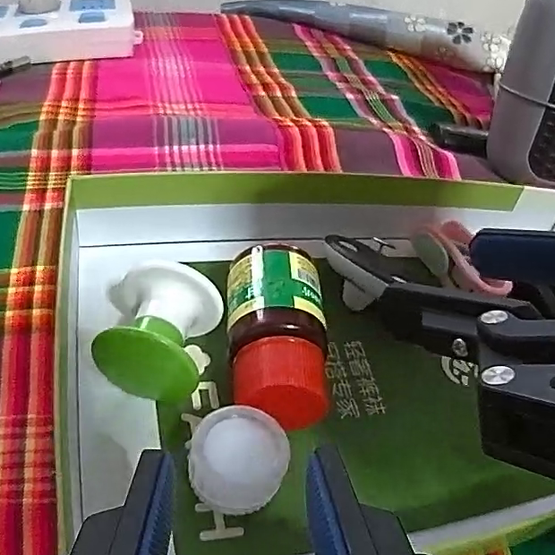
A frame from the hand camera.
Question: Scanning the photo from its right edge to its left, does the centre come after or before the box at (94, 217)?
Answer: Before.

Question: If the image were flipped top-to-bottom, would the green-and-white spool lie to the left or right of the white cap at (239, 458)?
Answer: Left.

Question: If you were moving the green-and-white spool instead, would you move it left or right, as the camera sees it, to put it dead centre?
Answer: Right.

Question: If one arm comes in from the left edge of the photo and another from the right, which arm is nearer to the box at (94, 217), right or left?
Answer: Left.

